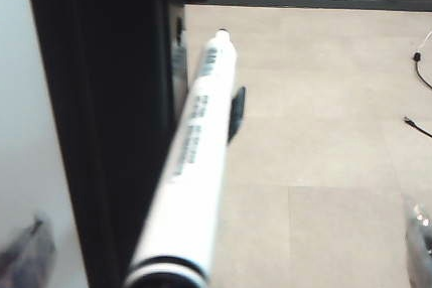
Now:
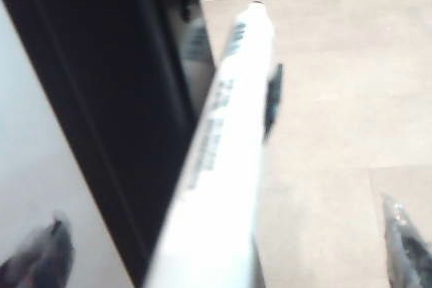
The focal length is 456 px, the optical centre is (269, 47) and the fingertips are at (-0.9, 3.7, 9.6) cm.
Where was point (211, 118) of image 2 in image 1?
[191, 124]
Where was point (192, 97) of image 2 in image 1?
[175, 106]
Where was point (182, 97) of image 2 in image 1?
[169, 105]
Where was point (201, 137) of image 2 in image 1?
[183, 138]
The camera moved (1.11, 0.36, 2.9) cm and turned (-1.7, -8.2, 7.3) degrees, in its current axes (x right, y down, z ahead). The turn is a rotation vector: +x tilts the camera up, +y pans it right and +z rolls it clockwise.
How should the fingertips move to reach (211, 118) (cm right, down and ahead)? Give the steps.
In image 1: (191, 124)
Lens distortion: small
With the camera's turn undone = (191, 124) rotated by (1.7, 8.2, -7.3) degrees = (266, 114)
Disparity in x = 266 - 211 = 55 px
Pixels from centre = 266 - 269 = -3 px
Depth = (focal length * move right - pixels from centre * move ahead) / disparity = (456 * 1.11 - (-3) * 2.9) / 55 = (506.16 - (-8.7)) / 55 = 514.86 / 55 = 9.4 cm
Right of the camera = (x - centre x) * depth / focal length = (211 - 269) * 9.4 / 456 = -1.2 cm
Down from the camera = (y - centre y) * depth / focal length = (118 - 47) * 9.4 / 456 = 1.5 cm
From the fingertips = (right, down, depth) - fingertips = (-1.2, 1.5, 9.4) - (-0.9, 3.7, 9.6) = (-0.3, -2.2, -0.2) cm
Between the fingers? no
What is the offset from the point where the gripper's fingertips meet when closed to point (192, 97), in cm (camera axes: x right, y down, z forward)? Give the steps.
In image 1: (175, 106)
Lens distortion: small
With the camera's turn undone = (175, 106) rotated by (1.7, 8.2, -7.3) degrees = (249, 98)
Disparity in x = 249 - 192 = 57 px
Pixels from centre = 249 - 269 = -20 px
Depth = (focal length * move right - pixels from centre * move ahead) / disparity = (456 * 1.11 - (-20) * 2.9) / 57 = (506.16 - (-58)) / 57 = 564.16 / 57 = 9.9 cm
Right of the camera = (x - centre x) * depth / focal length = (192 - 269) * 9.9 / 456 = -1.7 cm
Down from the camera = (y - centre y) * depth / focal length = (97 - 47) * 9.9 / 456 = 1.1 cm
From the fingertips = (right, down, depth) - fingertips = (-1.7, 1.1, 9.9) - (-0.9, 3.7, 9.6) = (-0.8, -2.6, 0.3) cm
Between the fingers? no
